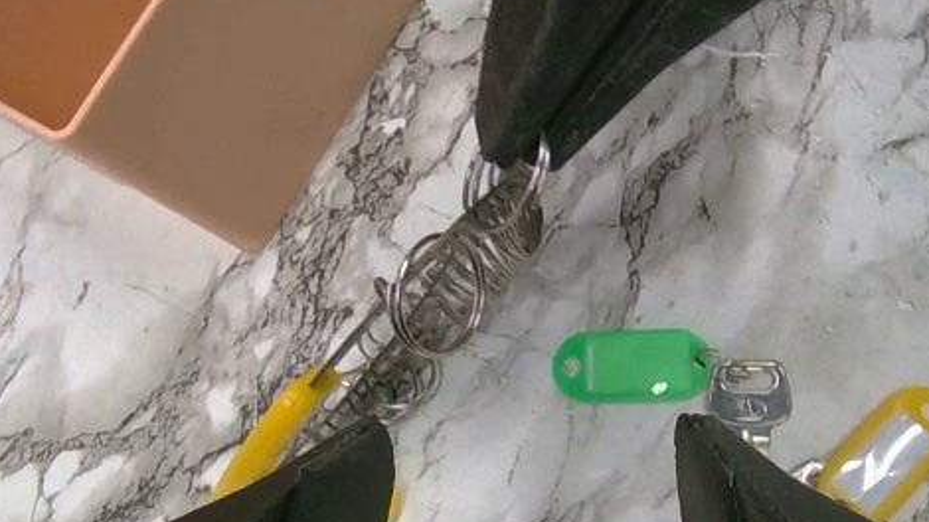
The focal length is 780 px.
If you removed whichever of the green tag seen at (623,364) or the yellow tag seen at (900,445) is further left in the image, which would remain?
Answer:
the yellow tag
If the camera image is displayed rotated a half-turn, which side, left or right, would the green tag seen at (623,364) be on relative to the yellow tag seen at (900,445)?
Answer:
right
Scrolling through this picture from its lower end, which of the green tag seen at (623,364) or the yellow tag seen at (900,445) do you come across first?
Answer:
the yellow tag
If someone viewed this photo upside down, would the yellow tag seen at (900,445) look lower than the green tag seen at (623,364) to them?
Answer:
no
